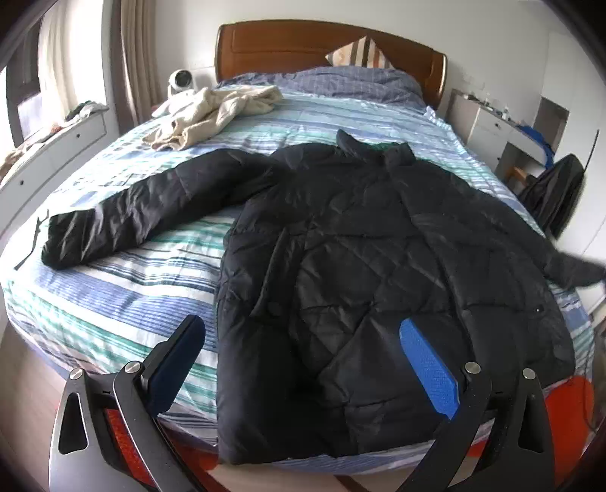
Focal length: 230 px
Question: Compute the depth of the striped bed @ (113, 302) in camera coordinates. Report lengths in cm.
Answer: 20.0 centimeters

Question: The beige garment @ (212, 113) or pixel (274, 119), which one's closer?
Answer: the beige garment @ (212, 113)

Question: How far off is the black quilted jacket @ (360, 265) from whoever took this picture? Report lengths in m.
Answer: 0.219 meters

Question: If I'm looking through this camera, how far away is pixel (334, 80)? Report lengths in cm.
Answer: 118.6 centimeters

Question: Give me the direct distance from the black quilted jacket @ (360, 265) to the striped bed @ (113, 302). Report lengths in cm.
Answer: 27.9 centimeters

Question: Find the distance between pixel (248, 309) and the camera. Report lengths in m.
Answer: 0.183 meters

